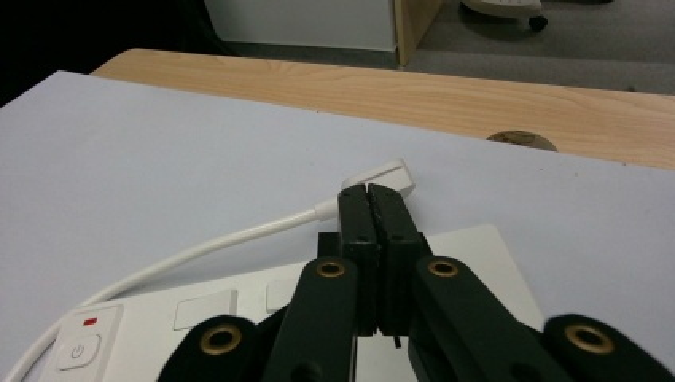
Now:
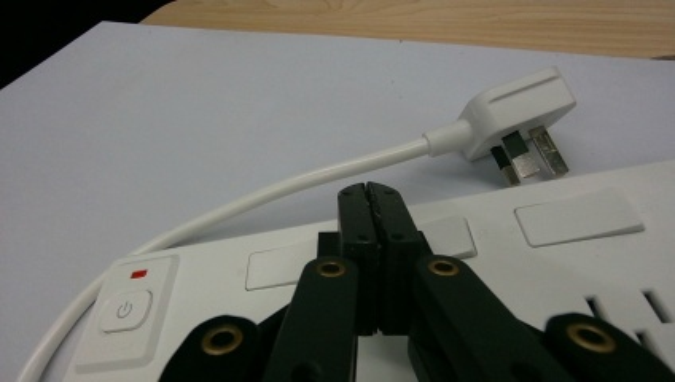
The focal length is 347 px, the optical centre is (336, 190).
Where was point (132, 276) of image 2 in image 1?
[85, 323]
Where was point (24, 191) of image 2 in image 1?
out of view
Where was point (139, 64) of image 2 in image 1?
[95, 119]
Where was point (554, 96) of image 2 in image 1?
[398, 181]
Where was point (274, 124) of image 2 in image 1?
[211, 184]
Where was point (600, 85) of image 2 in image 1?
[453, 159]
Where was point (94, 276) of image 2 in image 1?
[51, 322]
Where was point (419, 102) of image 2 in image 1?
[325, 169]
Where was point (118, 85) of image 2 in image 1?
[74, 139]
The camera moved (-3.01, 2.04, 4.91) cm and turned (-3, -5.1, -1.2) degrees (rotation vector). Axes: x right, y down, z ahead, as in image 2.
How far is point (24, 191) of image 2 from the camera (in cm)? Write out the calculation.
Match in image 1: out of view, so can't triangulate
Depth by eye ≈ 23.5 cm
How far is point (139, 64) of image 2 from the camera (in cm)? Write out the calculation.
Match in image 1: (95, 119)
Lens distortion: small
With the camera's turn undone = (95, 119) rotated by (3, 5.1, 1.2) degrees = (137, 100)
Parallax in y = 100 - 64 = 36 px
Pixels from centre = 100 - 190 = -90 px
Depth = (focal length · move down - pixels from centre · move ahead) / parallax = (347 · 2.04 - (-90) · 4.91) / 36 = (707.88 - (-441.9)) / 36 = 1149.78 / 36 = 31.9 cm
